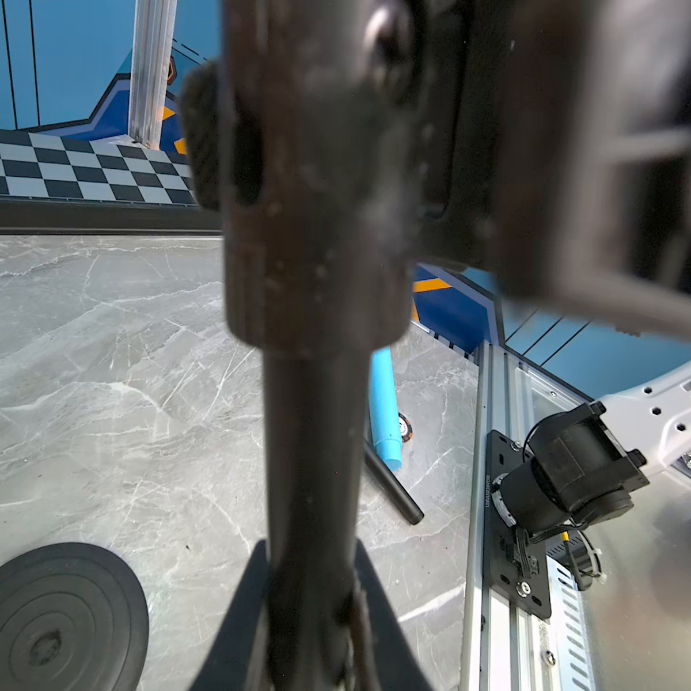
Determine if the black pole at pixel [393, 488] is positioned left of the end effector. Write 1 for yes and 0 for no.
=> 0
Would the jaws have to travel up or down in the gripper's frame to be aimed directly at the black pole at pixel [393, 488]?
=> Down.
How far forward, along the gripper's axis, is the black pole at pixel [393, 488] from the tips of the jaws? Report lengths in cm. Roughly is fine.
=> 22 centimetres.
